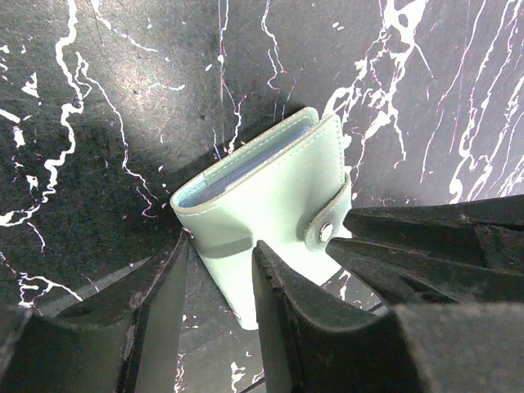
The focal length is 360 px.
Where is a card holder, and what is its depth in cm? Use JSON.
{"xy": [271, 194], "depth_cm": 14.1}
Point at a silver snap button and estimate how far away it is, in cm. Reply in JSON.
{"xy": [327, 229], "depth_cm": 16.7}
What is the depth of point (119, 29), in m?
0.103
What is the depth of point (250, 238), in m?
0.150
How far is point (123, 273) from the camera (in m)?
0.148
